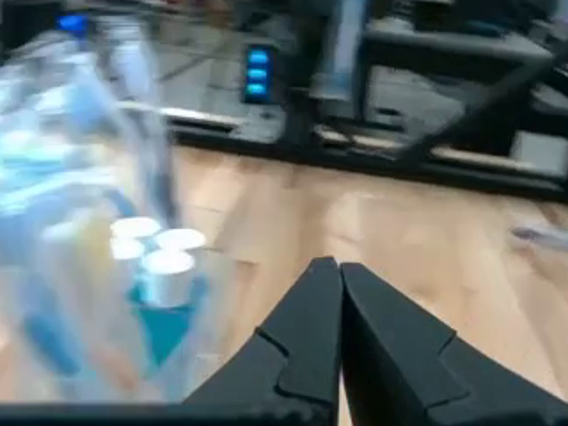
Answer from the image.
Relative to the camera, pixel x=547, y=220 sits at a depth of 662mm.
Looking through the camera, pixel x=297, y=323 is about 79mm away.
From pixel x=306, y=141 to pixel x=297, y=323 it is 682mm.
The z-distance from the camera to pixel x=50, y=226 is 146mm.
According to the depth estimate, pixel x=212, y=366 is 361mm from the camera.
